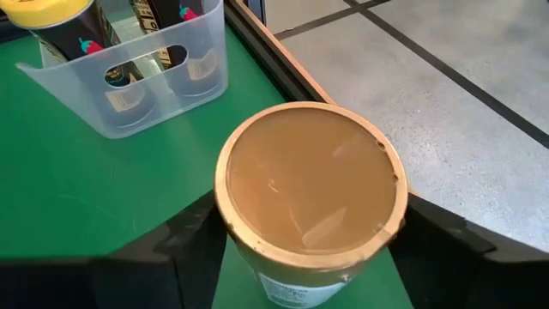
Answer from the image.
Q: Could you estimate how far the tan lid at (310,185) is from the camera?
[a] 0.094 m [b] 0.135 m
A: a
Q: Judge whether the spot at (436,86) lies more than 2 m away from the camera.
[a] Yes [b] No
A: b
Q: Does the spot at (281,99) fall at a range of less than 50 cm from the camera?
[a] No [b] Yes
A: b
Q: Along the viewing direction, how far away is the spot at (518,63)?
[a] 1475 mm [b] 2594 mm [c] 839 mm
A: a
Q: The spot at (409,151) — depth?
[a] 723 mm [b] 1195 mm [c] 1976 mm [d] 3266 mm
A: b
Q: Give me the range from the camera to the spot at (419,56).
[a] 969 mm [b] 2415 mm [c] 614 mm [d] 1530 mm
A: d
